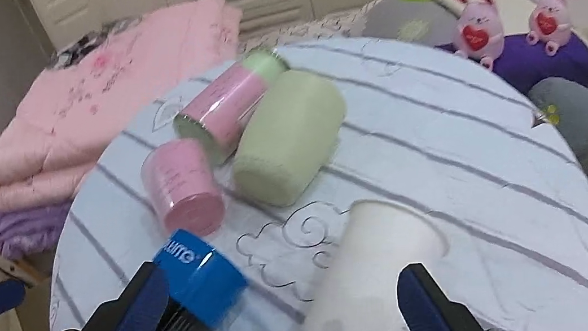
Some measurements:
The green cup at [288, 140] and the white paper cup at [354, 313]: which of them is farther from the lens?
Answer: the green cup
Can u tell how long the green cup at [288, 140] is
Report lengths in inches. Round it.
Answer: 5 inches
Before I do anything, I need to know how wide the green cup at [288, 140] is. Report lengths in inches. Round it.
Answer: 3 inches
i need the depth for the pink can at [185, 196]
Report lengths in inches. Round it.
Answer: 10 inches
